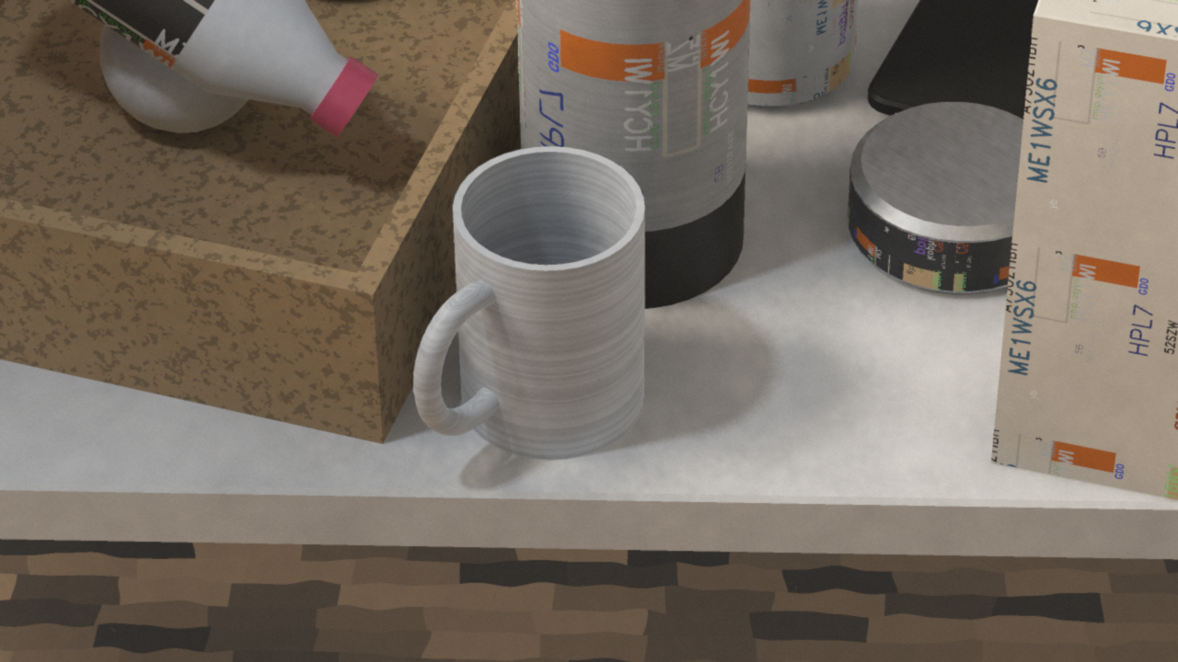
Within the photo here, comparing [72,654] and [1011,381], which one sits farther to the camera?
[72,654]

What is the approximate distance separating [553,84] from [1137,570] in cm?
124.3

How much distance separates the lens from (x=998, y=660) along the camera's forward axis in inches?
94.65

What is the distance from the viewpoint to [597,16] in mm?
1283

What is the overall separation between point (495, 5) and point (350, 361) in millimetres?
271

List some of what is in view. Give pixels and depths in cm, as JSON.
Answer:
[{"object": "can", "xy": [938, 196], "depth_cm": 137.2}]

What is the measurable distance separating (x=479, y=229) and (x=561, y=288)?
6.3cm

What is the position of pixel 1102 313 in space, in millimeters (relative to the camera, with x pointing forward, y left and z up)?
(1247, -182, 6)

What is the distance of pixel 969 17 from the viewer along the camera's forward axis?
150.0cm

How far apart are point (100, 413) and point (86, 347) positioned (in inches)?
1.02

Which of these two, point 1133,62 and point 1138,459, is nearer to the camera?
point 1133,62

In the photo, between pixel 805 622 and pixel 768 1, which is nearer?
pixel 768 1

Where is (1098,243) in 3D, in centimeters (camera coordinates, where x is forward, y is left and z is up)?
(122.7, -17.7, 3.1)

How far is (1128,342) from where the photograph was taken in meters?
1.25

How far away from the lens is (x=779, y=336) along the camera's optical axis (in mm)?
1364

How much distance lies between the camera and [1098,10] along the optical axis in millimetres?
1172

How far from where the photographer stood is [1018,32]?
4.896 ft

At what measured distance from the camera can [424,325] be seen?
52.90 inches
